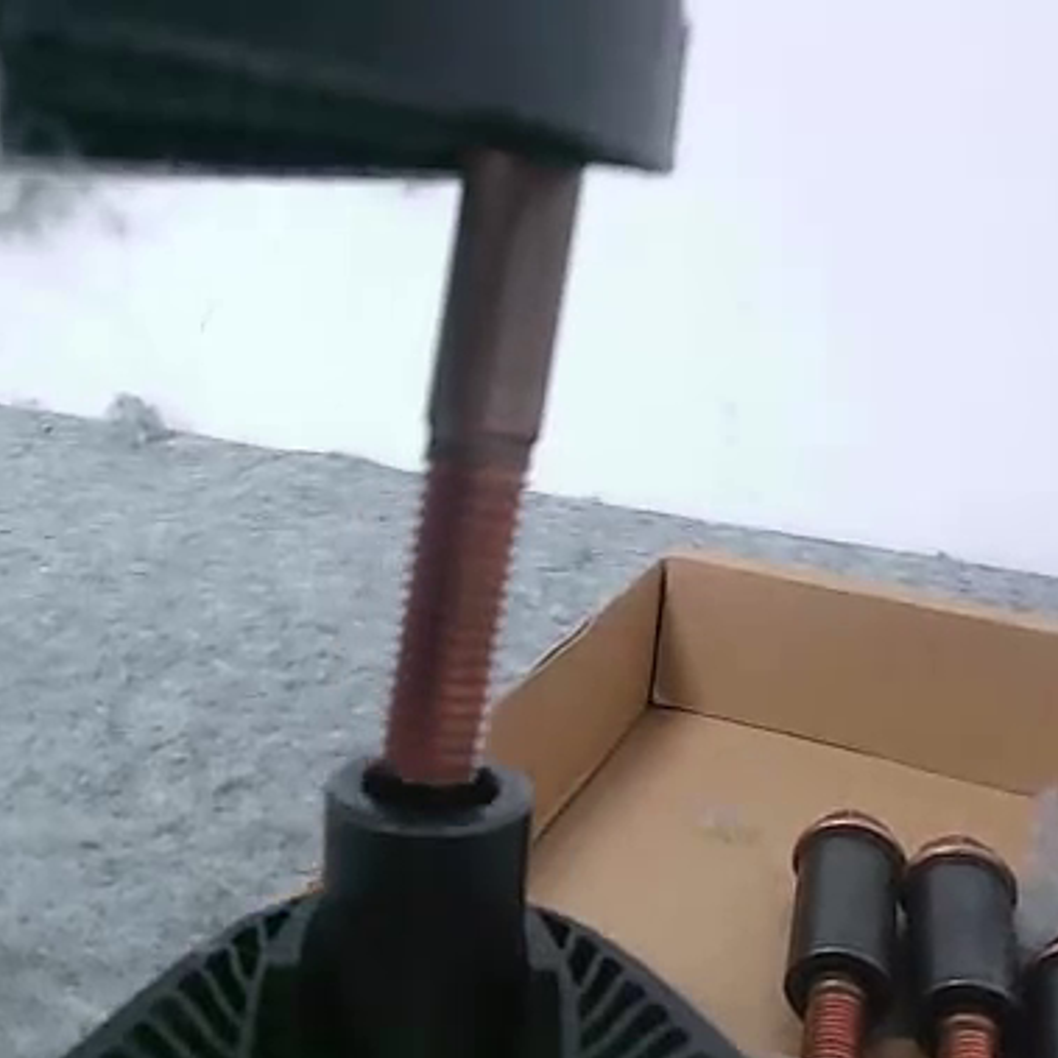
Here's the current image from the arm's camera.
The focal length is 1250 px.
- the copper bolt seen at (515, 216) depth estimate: 9 cm
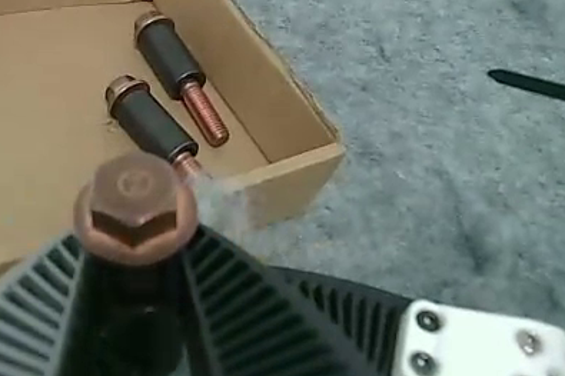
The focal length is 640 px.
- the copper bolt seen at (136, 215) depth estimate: 10 cm
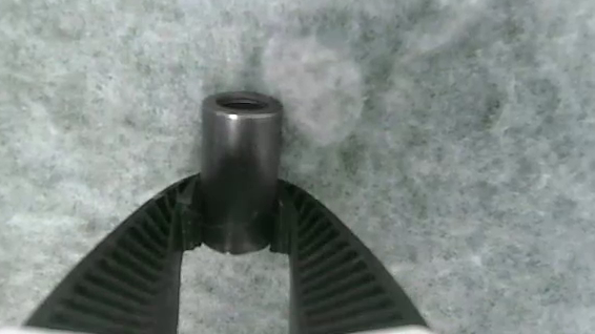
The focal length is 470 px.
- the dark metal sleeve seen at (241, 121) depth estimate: 11 cm
